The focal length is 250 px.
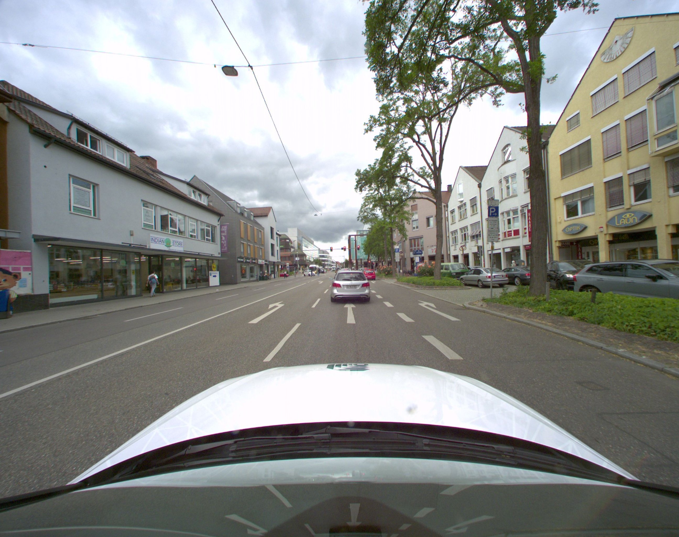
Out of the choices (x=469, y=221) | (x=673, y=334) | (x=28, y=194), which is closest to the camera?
(x=673, y=334)

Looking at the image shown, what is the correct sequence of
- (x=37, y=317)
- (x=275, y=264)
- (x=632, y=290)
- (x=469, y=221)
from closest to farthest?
(x=632, y=290)
(x=37, y=317)
(x=469, y=221)
(x=275, y=264)

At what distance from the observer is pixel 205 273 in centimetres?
2829

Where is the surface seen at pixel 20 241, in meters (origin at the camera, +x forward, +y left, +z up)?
(11.24, 14.34, 1.11)

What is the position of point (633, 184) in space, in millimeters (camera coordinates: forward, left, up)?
(15617, -17749, 5019)

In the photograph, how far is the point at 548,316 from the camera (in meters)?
6.46

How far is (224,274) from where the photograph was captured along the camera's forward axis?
105ft

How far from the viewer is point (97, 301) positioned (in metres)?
14.2

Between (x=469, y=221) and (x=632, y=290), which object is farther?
(x=469, y=221)

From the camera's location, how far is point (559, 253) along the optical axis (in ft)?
69.5

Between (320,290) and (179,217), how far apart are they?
14.3 metres

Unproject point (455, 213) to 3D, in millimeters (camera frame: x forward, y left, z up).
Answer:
(40132, -17508, 8377)

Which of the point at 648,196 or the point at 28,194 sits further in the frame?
the point at 648,196

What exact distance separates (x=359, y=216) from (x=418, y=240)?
48.3ft

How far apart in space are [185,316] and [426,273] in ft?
58.3

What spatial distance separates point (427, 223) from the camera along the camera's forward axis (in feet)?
161

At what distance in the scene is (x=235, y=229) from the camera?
3220cm

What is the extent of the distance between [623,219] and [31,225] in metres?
31.9

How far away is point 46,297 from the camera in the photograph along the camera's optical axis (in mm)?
11597

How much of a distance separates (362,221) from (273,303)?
35017 millimetres

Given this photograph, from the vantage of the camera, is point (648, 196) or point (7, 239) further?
point (648, 196)

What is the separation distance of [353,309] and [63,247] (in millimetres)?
14937

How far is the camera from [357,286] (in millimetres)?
10942
